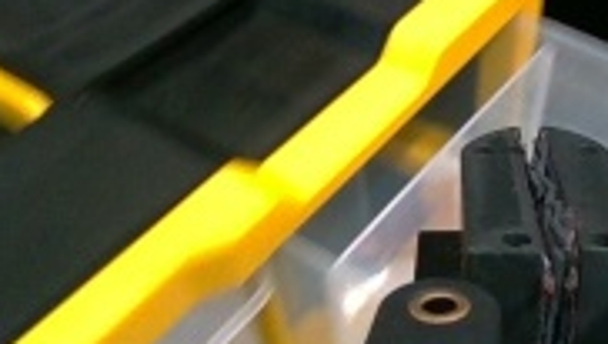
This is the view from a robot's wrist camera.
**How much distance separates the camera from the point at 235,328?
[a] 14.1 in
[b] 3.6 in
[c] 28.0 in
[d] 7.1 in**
[d] 7.1 in

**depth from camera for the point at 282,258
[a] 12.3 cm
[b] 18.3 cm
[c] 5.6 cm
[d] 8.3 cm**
[b] 18.3 cm

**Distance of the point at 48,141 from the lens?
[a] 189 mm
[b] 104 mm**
[a] 189 mm

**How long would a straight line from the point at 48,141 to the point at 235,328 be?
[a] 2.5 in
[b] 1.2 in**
[a] 2.5 in

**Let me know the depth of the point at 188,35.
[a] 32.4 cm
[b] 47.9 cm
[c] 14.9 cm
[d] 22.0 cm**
[d] 22.0 cm

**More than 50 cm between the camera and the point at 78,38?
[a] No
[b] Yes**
[a] No

